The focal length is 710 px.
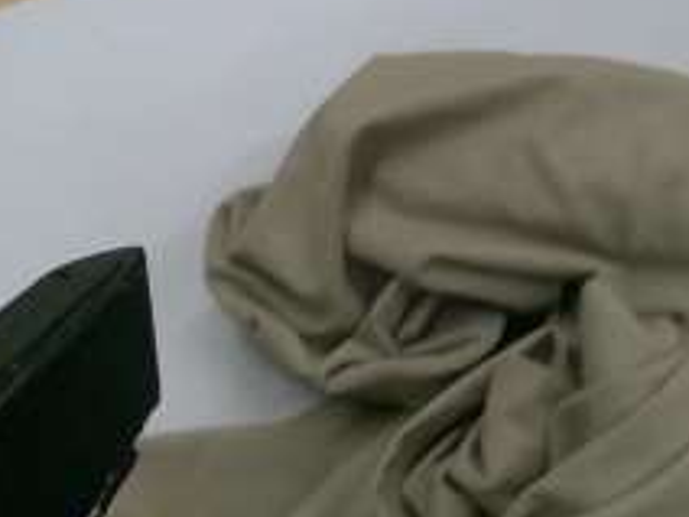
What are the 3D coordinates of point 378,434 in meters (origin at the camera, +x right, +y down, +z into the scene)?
(0.011, 0.054, 0.218)

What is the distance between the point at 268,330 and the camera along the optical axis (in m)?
0.23

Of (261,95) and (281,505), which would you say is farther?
(261,95)

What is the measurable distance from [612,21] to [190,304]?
0.846ft

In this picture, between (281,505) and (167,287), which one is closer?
(281,505)

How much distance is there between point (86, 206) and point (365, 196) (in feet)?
0.38

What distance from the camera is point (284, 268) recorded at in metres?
0.23

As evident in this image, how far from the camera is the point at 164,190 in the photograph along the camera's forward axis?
0.28 meters

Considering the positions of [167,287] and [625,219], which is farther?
[167,287]

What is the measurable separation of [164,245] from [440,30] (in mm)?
177

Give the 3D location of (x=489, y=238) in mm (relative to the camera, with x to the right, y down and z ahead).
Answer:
(45, -6, 219)

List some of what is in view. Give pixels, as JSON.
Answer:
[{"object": "cloth", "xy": [547, 346]}]

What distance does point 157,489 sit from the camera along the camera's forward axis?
209mm

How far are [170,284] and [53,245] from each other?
0.05m

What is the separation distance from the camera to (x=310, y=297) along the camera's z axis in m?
0.23

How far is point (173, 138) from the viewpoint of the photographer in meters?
0.30

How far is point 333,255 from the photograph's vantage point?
0.22m

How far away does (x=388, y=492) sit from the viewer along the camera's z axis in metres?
0.20
